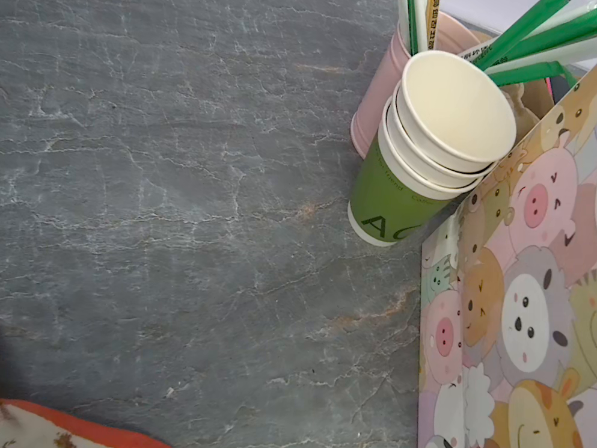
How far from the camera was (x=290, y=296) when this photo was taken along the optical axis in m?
0.324

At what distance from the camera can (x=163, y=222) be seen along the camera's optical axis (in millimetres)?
329

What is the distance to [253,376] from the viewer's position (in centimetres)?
29.0

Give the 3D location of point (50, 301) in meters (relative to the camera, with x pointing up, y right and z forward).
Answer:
(-0.048, -0.156, 0.285)

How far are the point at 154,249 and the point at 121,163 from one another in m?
0.074

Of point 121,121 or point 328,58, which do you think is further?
point 328,58

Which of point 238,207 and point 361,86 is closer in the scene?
point 238,207

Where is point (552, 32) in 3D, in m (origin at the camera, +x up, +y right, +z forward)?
(0.132, 0.187, 0.280)

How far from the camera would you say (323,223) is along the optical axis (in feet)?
1.200

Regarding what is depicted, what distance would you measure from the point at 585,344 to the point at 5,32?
0.459 metres

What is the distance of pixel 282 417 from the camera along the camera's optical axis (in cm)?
28.1

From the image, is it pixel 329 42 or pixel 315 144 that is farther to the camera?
pixel 329 42

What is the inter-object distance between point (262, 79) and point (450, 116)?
202 mm

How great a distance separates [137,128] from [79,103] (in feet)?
0.147

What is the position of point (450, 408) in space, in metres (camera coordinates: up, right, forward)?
(-0.119, 0.105, 0.260)

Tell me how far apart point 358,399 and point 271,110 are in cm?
26.4

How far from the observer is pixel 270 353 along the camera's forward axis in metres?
0.301

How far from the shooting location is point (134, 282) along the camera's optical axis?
30.3 centimetres

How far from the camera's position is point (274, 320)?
312mm

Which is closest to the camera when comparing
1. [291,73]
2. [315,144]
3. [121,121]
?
[121,121]

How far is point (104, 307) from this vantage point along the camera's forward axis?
290mm

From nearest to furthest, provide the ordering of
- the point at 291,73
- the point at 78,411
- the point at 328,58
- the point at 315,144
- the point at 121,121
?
the point at 78,411
the point at 121,121
the point at 315,144
the point at 291,73
the point at 328,58

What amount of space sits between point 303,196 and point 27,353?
8.68 inches
